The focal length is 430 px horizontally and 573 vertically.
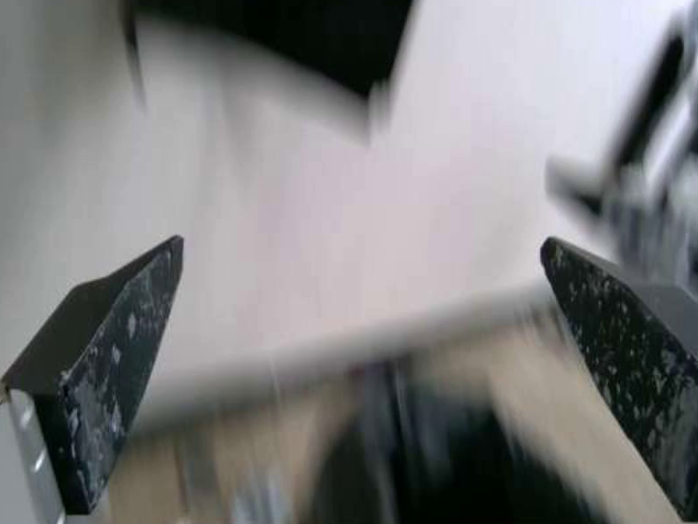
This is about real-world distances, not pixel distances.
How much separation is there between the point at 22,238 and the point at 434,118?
50.6 cm

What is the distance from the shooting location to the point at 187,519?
496 mm

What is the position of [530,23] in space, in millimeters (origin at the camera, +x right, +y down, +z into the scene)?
(287, -284, 686)

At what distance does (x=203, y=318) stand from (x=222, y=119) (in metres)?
0.182

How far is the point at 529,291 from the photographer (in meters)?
1.199

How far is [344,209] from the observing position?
580 mm

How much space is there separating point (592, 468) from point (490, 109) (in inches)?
22.48

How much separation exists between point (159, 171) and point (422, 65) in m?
0.349

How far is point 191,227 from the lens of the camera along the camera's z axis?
43.5cm

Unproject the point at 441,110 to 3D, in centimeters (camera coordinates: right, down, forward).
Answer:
(13.3, -16.5, 62.8)

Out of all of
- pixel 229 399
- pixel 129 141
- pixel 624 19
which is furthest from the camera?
pixel 624 19

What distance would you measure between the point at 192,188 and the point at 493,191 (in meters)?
0.602

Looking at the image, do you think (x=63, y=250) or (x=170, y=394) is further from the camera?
(x=170, y=394)

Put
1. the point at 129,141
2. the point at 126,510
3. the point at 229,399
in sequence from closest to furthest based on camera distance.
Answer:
the point at 129,141 < the point at 126,510 < the point at 229,399

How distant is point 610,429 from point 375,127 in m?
0.828

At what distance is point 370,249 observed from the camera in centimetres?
65.3

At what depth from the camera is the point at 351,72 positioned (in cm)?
36.7

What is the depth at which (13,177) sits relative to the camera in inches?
12.23

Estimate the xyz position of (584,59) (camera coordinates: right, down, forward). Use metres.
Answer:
(0.454, -0.293, 0.843)

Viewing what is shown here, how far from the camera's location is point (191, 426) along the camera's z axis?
55.5 centimetres

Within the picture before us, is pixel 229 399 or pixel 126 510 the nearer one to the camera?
pixel 126 510

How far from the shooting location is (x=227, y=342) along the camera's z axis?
536 mm

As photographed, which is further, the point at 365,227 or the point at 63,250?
the point at 365,227
